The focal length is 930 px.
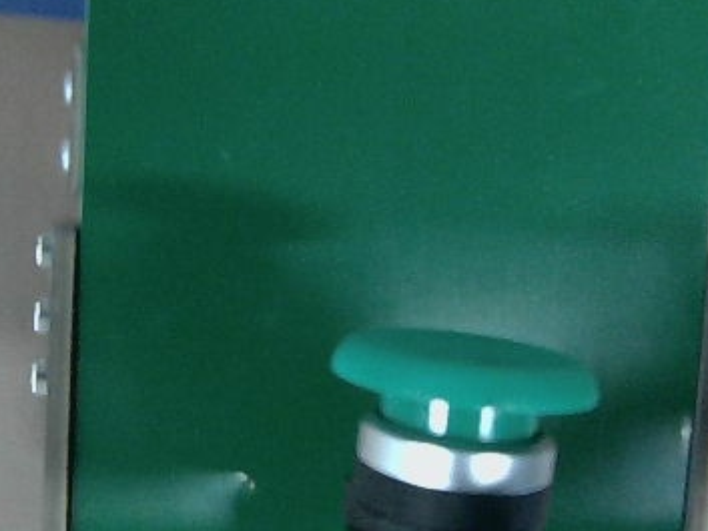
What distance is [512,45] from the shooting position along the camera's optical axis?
214 mm

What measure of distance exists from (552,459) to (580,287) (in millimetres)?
86

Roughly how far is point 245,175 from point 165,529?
0.083 metres

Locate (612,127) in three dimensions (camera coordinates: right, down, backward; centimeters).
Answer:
(6.1, -3.3, -21.9)

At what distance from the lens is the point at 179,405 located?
0.210 meters

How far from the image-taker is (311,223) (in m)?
0.211

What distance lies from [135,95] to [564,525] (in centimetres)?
14.3

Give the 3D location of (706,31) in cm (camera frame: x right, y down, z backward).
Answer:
(8.4, -5.6, -22.0)

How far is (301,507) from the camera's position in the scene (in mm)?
215

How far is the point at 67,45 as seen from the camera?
0.881ft

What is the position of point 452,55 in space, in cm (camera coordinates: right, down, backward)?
(2.2, -4.8, -21.3)

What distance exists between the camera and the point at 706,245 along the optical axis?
0.735ft

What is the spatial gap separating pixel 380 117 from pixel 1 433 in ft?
0.497

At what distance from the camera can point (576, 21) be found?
0.216 m

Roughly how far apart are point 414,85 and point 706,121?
2.82 inches

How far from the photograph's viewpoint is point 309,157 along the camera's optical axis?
0.210m

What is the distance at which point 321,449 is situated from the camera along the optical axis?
0.704 feet

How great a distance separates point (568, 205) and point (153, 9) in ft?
0.342
